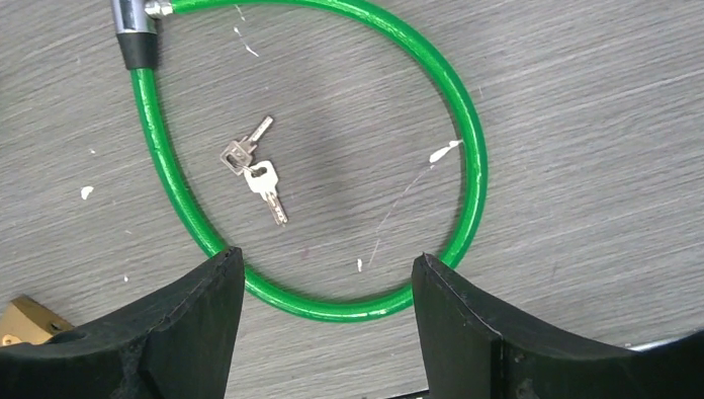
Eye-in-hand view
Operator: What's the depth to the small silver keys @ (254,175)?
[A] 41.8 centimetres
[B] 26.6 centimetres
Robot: B
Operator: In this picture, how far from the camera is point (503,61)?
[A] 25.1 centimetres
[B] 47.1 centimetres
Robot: A
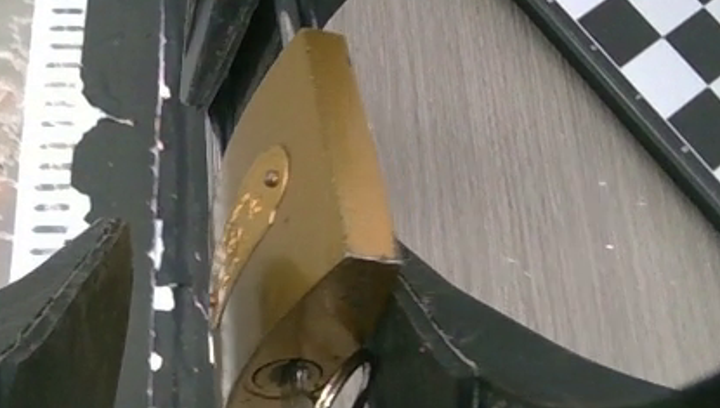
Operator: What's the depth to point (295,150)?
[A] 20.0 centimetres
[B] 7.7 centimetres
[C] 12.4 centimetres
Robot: C
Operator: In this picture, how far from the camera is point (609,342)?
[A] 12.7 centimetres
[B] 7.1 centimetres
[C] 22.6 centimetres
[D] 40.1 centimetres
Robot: D
